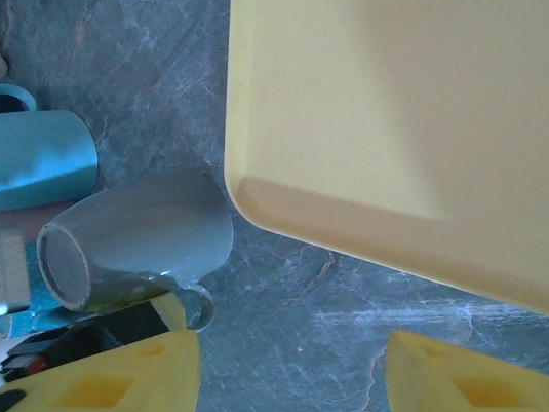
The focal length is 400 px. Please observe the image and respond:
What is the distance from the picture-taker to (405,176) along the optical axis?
0.210 m

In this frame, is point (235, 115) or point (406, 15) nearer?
point (406, 15)

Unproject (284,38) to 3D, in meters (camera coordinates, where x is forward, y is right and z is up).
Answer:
(0.231, 0.006, 0.097)

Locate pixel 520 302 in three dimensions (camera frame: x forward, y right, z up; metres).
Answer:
(0.187, 0.118, -0.046)

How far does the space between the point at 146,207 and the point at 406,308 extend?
0.545ft

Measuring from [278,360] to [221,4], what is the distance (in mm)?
247

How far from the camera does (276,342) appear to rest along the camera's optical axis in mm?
292

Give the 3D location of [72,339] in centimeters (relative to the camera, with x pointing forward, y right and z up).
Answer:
(19.9, -9.8, -6.5)

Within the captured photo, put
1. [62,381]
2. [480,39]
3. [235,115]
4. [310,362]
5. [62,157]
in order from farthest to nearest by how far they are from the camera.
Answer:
[62,157]
[310,362]
[235,115]
[480,39]
[62,381]

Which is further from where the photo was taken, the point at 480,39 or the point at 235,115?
the point at 235,115

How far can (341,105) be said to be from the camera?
0.221m

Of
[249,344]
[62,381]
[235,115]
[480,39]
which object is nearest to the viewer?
[62,381]

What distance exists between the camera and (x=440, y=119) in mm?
194

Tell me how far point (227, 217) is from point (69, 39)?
21.8 centimetres

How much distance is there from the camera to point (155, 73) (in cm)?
30.0

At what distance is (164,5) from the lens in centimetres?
28.1

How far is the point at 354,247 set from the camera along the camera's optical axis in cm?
23.2

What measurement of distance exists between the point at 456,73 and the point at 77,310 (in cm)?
23.4

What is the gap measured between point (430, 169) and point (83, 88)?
300mm

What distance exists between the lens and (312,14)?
0.219 meters

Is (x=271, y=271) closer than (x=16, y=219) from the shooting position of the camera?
Yes

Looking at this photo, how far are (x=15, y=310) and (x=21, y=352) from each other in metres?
0.026

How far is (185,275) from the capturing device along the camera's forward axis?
0.857 ft
